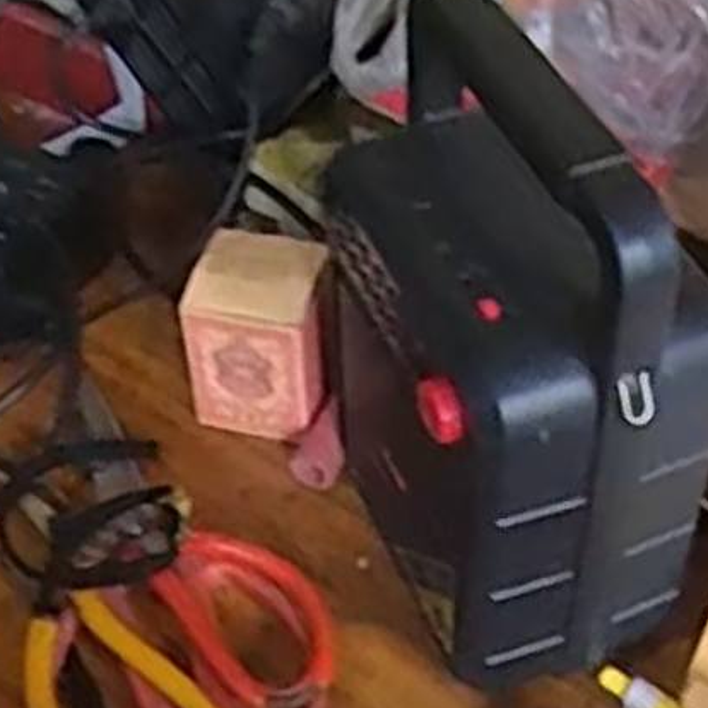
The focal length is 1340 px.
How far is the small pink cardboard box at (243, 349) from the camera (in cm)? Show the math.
Edges: (251, 232), (252, 438)
Physical size ~ 8.7 cm
Size in pixels = sqrt((252 - 251)**2 + (438 - 232)**2) = 206 px
Distance from the camera = focal length * physical size / size in pixels = 1340 * 8.7 / 206 = 56.6 cm
